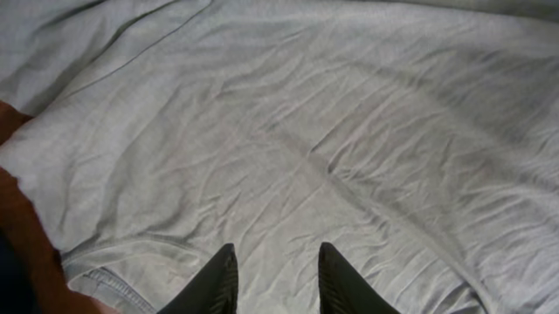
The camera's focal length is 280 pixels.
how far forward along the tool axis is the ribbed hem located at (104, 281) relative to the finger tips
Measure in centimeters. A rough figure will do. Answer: I'd say 9cm.
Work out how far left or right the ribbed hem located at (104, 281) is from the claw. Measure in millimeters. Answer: Roughly 145mm to the left.
